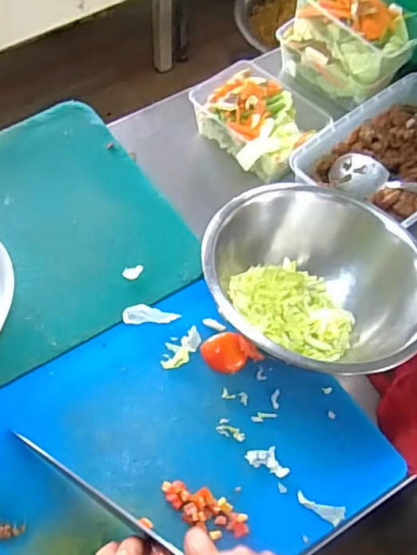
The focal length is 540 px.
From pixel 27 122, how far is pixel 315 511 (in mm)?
619

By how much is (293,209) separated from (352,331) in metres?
0.152

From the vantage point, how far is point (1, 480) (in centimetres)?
49.6

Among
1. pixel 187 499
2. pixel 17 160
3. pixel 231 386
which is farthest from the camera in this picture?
pixel 17 160

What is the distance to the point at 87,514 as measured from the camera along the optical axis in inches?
18.79

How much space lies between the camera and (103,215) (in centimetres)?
67.7

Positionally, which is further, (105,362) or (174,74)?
(174,74)

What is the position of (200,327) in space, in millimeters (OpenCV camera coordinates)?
(-10, 59, 604)

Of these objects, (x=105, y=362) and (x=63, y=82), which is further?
(x=63, y=82)

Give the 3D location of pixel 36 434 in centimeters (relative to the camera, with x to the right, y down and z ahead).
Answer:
(-17.5, 16.1, 52.3)

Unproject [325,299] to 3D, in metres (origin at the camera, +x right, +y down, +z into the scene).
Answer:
(0.129, 0.030, 0.622)

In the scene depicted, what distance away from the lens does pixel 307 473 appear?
0.518 meters

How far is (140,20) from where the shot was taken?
208.0cm

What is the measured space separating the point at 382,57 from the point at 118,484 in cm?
64.8

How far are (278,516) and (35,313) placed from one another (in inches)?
13.16

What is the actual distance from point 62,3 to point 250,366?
1.566 ft

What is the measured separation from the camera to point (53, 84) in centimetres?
211.2

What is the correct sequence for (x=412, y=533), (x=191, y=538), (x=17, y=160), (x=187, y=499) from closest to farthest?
(x=191, y=538) → (x=187, y=499) → (x=17, y=160) → (x=412, y=533)

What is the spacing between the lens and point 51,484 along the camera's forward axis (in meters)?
0.493

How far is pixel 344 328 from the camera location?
0.607m

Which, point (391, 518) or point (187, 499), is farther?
point (391, 518)

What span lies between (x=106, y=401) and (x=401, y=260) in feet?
1.096

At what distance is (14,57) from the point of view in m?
2.012
